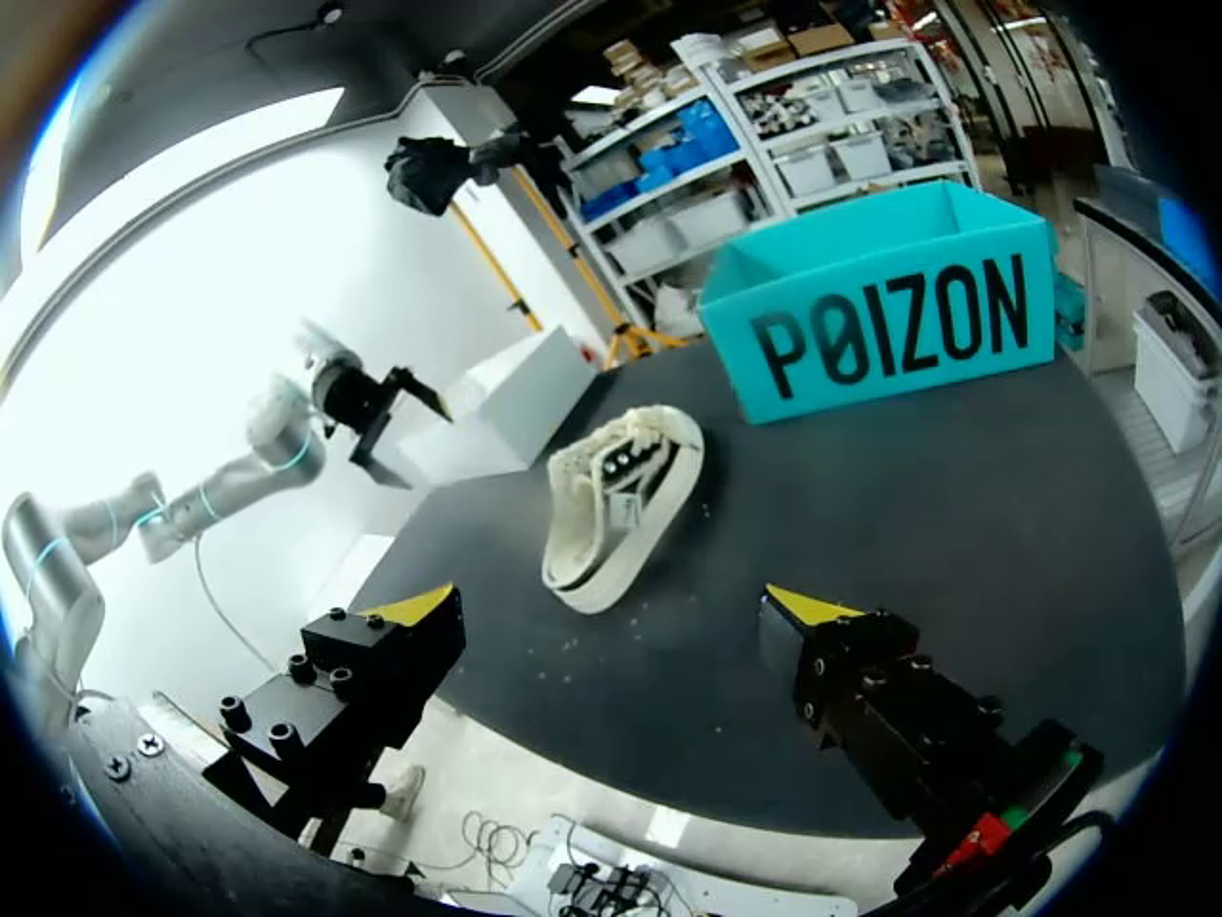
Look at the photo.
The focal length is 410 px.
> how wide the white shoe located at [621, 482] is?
approximately 14 centimetres
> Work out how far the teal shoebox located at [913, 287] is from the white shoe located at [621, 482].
approximately 34 centimetres
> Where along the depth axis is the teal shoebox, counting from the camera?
approximately 27 centimetres
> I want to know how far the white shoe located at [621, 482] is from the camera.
approximately 38 centimetres
